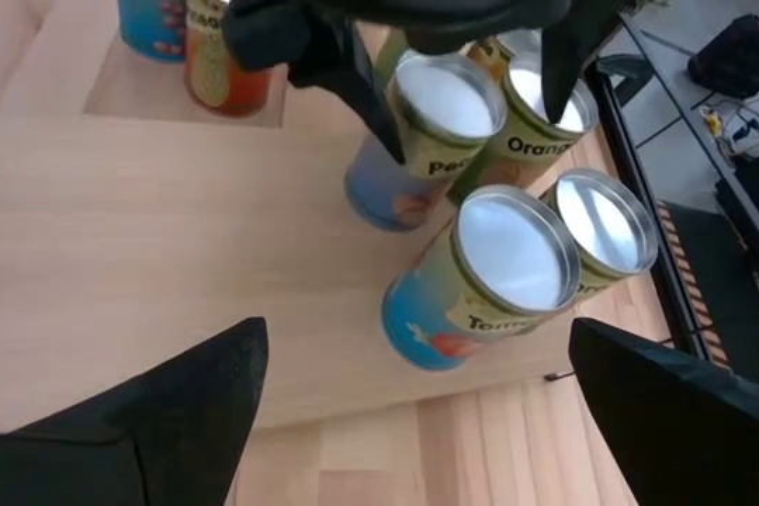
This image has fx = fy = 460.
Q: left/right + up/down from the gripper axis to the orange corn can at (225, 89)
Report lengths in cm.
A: 13.4 centimeters to the left, 5.4 centimeters up
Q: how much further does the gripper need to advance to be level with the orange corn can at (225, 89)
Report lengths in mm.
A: 282 millimeters
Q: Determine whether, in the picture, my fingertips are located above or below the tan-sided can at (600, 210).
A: below
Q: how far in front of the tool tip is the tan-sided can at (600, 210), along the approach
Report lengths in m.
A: 0.153 meters
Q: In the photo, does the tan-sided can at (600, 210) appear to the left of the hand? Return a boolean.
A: false
